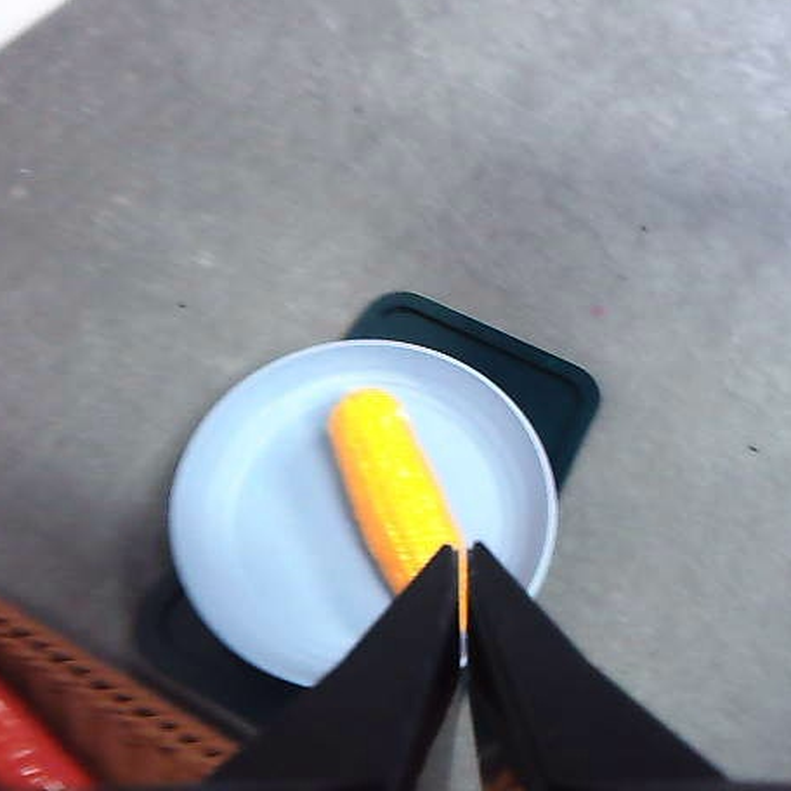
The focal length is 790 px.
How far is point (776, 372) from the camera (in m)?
0.527
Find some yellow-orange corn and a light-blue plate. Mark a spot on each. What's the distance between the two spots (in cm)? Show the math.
Yellow-orange corn: pixel (391, 505), depth ≈ 42.3 cm
Light-blue plate: pixel (252, 521), depth ≈ 44.2 cm
Difference in the image plane ≈ 8.0 cm
Depth difference = 44.2 - 42.3 = 1.9 cm
Distance = sqrt(difference in the image plane^2 + depth difference^2) = sqrt(8.0^2 + 1.9^2) = 8.2 cm
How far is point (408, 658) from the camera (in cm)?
8.7
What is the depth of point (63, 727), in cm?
34.9
